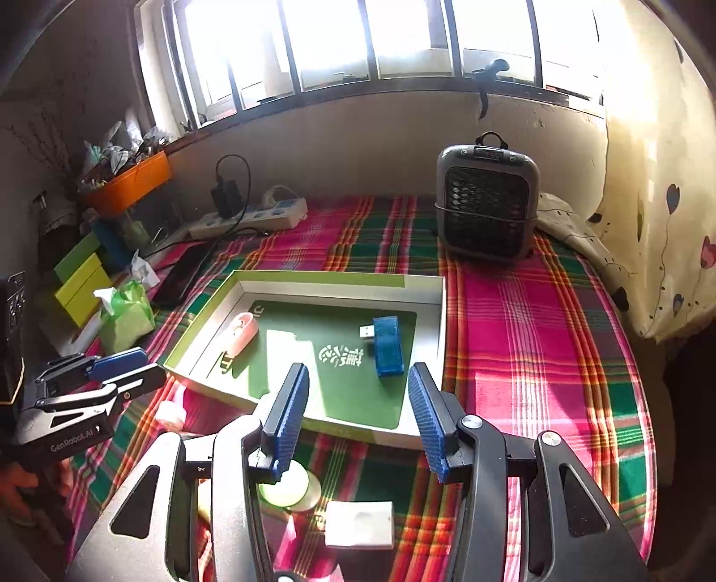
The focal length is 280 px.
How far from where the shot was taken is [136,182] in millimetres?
418

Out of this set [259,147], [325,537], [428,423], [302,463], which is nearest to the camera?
[428,423]

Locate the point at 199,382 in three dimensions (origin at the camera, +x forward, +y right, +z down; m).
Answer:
(0.192, -0.127, 0.066)

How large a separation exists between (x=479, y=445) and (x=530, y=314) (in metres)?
0.222

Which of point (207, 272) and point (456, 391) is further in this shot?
point (207, 272)

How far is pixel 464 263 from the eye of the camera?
1.009ft

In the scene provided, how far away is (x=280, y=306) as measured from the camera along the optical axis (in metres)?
0.296

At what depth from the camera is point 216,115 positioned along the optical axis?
493 mm

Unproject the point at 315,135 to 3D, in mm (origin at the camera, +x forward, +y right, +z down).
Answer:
(426, -73, -294)

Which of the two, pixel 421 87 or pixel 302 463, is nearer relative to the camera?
pixel 302 463

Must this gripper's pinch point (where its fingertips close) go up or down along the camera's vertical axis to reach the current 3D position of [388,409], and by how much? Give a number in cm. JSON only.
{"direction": "down", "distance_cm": 4.5}

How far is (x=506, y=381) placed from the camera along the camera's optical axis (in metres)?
0.193

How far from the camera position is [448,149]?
25.6cm

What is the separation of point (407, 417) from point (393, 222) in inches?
11.69

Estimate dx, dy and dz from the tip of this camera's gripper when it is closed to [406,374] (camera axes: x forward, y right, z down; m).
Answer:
(0.084, 0.039, 0.023)

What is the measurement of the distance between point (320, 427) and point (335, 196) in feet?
1.413

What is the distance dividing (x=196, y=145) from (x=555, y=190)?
2.418 feet

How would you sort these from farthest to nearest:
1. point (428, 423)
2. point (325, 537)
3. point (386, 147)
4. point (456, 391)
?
point (386, 147), point (456, 391), point (325, 537), point (428, 423)

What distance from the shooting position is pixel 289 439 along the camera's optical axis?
0.080m

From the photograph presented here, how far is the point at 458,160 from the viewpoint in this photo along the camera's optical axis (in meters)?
0.245

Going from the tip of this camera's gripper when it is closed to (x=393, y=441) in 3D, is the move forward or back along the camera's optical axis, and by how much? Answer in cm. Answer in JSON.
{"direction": "forward", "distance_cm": 3.3}

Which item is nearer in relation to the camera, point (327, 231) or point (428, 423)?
point (428, 423)

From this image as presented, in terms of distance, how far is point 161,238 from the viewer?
0.549m

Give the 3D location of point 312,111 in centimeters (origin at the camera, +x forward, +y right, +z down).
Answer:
(39.7, -7.6, -33.1)

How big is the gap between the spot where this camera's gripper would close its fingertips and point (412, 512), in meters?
0.106

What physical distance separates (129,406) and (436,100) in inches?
23.42

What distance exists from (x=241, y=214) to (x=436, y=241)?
33.7cm
